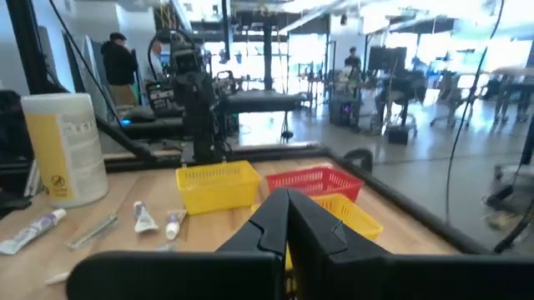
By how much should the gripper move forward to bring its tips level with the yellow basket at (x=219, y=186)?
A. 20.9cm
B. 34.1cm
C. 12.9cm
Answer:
B
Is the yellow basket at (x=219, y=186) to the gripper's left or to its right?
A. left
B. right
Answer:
A
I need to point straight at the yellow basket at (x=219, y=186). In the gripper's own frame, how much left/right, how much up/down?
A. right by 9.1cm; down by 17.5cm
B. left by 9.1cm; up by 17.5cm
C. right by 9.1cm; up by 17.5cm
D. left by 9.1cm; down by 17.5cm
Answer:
D
